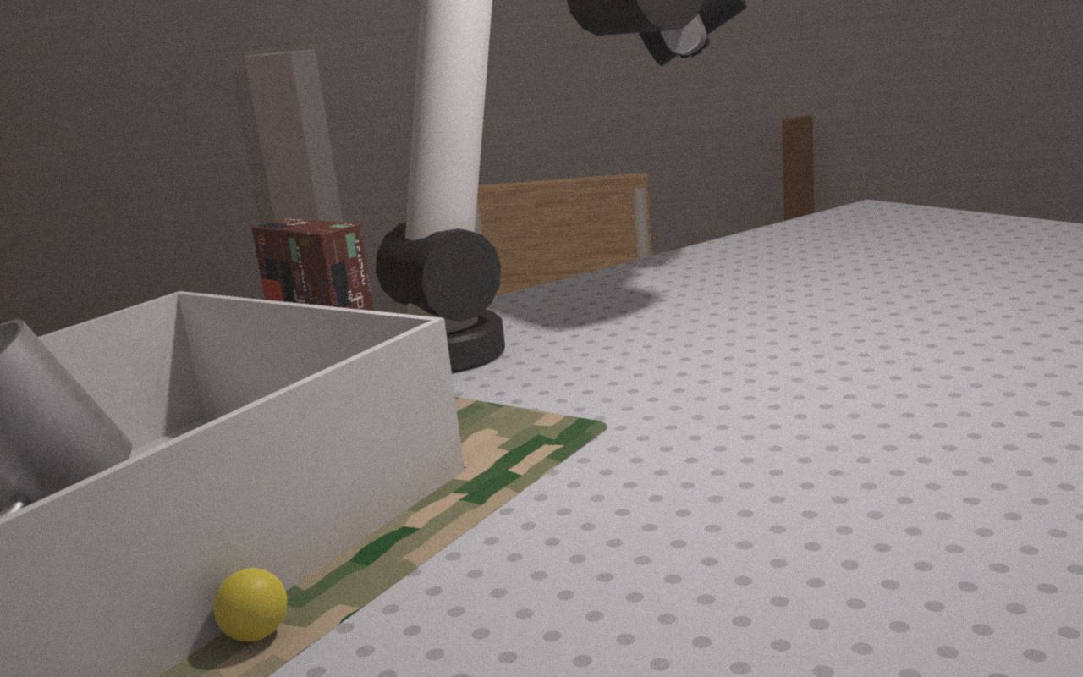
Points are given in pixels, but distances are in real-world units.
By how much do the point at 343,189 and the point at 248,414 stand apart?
3.455 meters

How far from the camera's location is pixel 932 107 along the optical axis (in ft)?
11.343

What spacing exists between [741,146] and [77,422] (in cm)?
330.6

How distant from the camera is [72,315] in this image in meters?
4.304

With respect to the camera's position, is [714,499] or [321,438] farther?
[714,499]

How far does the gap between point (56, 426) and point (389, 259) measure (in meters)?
0.481

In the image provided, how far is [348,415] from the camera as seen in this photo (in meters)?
0.641

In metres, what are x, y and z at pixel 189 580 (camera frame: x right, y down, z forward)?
(-0.194, 0.133, 0.550)

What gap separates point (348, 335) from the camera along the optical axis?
2.509ft

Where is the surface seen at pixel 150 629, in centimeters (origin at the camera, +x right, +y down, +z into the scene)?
(-20.8, 15.5, 53.1)

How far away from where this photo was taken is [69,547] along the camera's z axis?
1.604ft

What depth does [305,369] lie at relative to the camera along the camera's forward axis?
80.6 centimetres

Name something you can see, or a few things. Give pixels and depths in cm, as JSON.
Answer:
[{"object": "ball", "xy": [250, 604], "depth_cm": 54.2}]

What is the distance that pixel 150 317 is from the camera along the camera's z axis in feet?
2.785

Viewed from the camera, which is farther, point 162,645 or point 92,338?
point 92,338

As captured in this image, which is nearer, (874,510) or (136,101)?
(874,510)

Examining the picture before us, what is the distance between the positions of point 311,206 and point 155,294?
1.340 m

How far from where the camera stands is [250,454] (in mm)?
577
